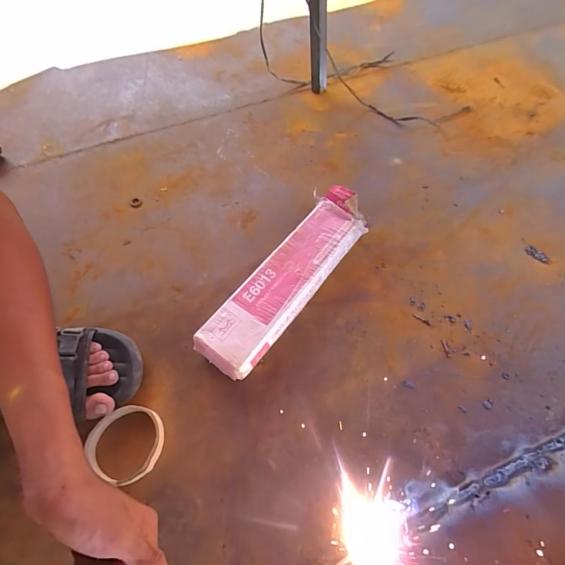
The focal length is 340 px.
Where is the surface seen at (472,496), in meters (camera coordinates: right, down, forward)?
(0.216, 0.243, 0.383)

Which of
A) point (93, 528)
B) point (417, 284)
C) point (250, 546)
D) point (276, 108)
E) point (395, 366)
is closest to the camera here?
point (93, 528)

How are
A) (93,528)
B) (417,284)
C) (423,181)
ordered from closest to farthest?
(93,528) → (417,284) → (423,181)

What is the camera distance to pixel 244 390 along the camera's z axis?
1.470ft

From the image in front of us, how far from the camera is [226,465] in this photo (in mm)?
408

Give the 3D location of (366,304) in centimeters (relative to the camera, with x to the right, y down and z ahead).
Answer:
(12.9, 3.3, 51.5)

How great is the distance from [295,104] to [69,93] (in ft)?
1.745

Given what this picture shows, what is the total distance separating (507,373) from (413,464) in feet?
0.606

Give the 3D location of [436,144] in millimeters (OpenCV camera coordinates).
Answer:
(308, -274, 671)

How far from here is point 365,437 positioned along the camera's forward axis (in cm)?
41.3

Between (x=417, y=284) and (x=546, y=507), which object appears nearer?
(x=546, y=507)

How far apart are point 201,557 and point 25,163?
29.26 inches

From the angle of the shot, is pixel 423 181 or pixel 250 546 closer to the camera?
pixel 250 546

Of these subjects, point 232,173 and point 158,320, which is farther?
point 232,173

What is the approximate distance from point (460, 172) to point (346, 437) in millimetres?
518

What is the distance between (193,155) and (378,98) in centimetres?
44.1

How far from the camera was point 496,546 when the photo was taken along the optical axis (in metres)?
0.360

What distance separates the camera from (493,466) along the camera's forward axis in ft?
1.297

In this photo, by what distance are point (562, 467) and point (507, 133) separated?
622 mm

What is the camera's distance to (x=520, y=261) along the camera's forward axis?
0.548 m

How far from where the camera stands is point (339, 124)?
2.300 feet

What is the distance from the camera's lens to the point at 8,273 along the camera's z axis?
0.287 metres

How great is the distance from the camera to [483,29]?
882 mm
